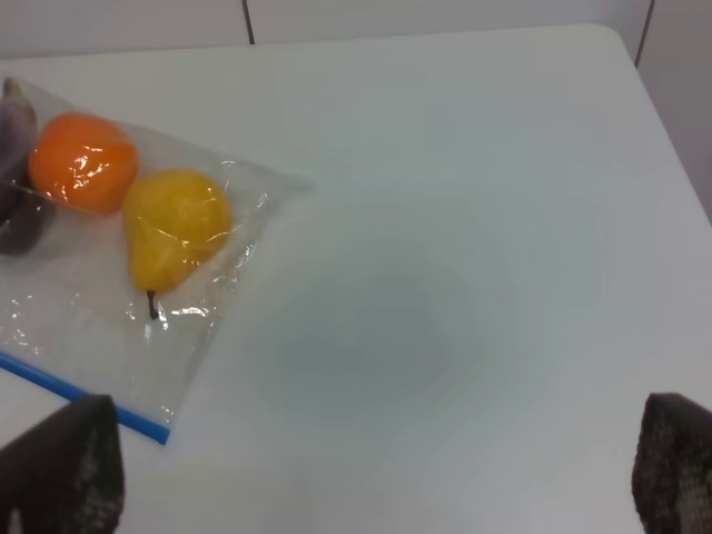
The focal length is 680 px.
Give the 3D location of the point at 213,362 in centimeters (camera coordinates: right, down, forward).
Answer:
(-9.6, 6.2, 44.7)

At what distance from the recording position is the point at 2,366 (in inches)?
17.83

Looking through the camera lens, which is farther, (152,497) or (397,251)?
(397,251)

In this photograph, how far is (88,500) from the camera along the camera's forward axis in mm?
114

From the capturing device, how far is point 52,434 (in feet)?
0.341

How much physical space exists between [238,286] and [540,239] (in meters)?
0.223

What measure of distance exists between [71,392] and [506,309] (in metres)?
0.290

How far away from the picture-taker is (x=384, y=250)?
0.502 metres

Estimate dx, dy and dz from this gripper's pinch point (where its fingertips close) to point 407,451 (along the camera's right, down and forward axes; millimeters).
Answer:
(27, 78, 279)

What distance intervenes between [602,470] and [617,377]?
2.52 inches

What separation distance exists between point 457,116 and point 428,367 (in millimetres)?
261

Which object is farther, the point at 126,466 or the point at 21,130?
the point at 21,130

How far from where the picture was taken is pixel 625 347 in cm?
43.8

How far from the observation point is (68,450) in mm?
108

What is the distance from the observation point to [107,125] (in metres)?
0.536

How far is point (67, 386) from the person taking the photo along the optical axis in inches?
17.35

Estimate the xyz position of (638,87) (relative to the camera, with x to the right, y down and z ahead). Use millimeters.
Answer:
(252, -163, 616)

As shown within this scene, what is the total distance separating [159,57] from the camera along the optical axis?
2.238 ft

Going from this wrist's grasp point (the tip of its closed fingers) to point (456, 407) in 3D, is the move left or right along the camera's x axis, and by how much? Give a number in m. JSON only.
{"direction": "right", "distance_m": 0.058}

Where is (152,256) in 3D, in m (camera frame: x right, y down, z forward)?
(-0.143, -0.008, 0.472)

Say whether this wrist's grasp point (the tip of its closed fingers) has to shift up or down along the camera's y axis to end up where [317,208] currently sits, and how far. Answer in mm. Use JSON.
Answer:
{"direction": "up", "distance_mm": 77}

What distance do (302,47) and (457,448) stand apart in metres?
0.449

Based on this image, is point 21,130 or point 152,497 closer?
point 152,497

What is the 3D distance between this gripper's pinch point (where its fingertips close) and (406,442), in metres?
0.293

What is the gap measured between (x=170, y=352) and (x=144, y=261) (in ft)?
0.221
